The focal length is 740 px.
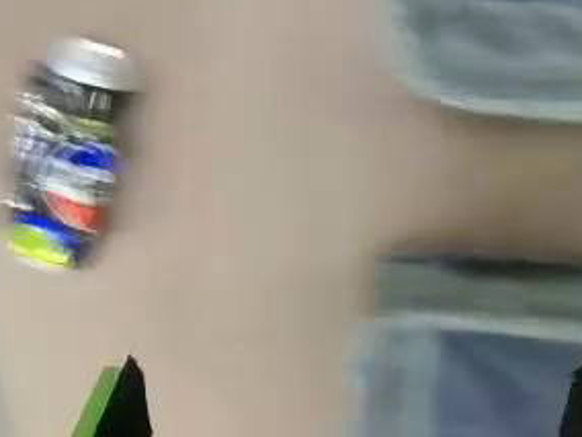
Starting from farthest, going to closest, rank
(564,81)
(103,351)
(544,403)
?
(103,351) → (544,403) → (564,81)

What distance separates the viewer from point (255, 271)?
395 millimetres

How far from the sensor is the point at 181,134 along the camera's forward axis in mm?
383

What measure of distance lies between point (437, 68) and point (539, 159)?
0.09 m

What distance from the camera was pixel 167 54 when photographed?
37.2 centimetres

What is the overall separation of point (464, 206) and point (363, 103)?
0.07 metres

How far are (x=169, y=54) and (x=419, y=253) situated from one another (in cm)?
16.1

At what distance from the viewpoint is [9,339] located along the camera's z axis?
46.6cm

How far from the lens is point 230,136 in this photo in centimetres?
37.6

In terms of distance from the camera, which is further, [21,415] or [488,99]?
[21,415]

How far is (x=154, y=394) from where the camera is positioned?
0.44 meters

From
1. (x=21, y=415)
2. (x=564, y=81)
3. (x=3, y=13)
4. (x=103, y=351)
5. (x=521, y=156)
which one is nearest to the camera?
(x=564, y=81)

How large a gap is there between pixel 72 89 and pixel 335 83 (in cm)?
12.5

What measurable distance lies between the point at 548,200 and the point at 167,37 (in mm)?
205

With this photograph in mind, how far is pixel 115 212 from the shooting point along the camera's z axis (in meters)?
0.41

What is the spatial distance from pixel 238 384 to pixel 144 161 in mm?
137

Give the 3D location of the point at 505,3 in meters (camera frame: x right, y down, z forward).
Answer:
(0.094, -0.094, 0.309)

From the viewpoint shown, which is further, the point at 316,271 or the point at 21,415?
the point at 21,415

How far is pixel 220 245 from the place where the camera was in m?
0.40

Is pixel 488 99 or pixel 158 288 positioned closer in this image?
pixel 488 99

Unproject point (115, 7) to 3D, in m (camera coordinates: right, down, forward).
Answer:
(-0.092, -0.110, 0.372)

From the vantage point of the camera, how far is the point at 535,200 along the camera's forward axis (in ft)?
1.12

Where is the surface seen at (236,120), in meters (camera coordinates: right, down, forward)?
(-0.027, -0.049, 0.372)
